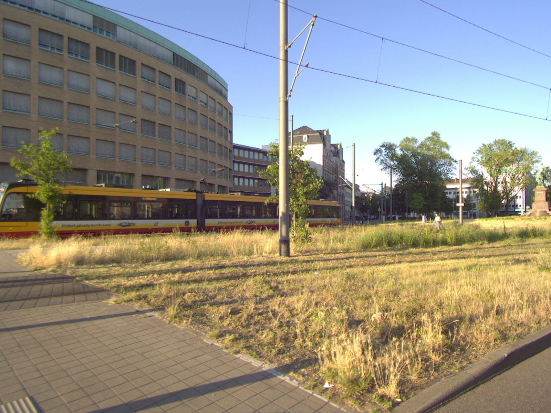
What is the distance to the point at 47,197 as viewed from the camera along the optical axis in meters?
17.7

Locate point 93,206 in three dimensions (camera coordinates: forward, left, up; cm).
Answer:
(2393, 1265, -2)

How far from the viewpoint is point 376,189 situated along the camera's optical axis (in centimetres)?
6142

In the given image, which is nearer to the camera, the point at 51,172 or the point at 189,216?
the point at 51,172

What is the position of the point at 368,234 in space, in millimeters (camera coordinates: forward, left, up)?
(14552, -4016, -1154)

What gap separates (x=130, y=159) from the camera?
43643 millimetres

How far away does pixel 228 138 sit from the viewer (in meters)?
66.0

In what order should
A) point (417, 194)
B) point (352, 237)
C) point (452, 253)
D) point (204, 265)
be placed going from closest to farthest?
point (204, 265)
point (452, 253)
point (352, 237)
point (417, 194)

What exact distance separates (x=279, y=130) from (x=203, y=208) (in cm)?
1763

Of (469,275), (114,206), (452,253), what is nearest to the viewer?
(469,275)

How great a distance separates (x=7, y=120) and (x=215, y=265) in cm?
3766

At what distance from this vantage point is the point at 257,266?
28.3ft

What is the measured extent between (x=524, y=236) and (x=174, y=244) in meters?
17.4

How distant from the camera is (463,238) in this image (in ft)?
53.8

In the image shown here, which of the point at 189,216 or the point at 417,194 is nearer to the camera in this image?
the point at 189,216

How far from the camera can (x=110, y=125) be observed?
137 feet

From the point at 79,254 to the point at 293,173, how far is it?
9343 millimetres

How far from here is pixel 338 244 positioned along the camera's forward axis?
44.7ft

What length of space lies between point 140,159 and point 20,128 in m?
12.6

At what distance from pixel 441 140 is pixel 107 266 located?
82464 millimetres

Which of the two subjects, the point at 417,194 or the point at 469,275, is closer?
the point at 469,275

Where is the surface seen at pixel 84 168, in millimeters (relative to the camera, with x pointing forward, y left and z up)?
(40190, 22163, 4286)

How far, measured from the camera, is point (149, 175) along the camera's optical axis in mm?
46612
